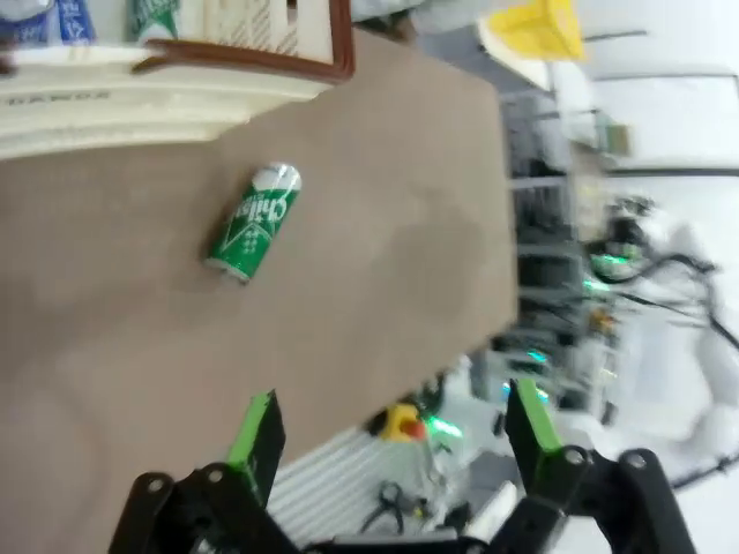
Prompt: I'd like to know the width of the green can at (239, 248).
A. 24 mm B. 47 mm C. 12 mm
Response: B

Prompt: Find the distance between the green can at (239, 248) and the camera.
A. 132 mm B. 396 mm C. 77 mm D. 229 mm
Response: B

